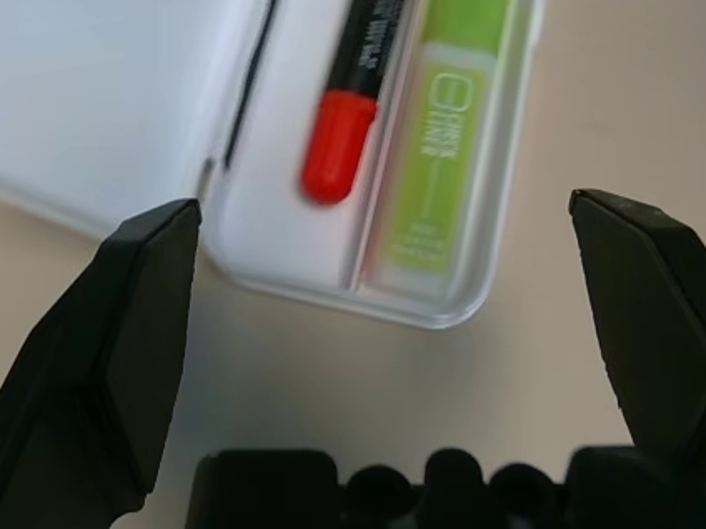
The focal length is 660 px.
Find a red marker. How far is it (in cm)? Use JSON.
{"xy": [343, 120], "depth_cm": 19.7}
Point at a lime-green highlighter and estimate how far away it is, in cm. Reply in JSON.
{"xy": [447, 112], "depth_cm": 19.8}
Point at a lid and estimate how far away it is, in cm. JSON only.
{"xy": [55, 59], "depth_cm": 15.7}
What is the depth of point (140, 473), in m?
0.09
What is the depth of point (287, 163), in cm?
20.2
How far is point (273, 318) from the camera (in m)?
0.19
